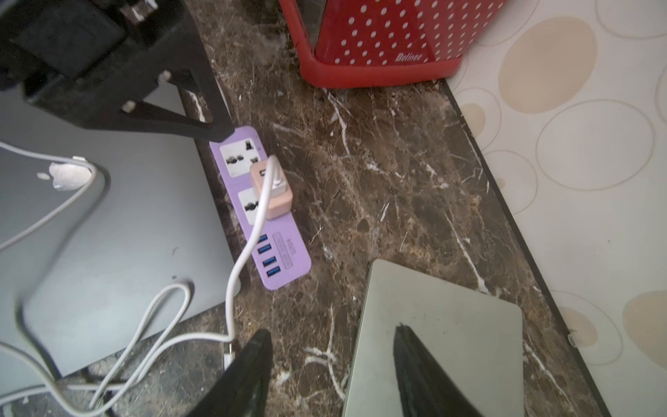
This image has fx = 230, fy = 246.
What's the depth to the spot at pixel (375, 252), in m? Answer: 0.285
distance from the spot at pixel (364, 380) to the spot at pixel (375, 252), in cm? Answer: 12.3
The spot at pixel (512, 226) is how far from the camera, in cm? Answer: 35.9
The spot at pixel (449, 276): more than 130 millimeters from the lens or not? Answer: yes
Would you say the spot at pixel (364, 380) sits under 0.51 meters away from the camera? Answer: yes
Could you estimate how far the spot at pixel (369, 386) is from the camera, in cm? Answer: 23.2
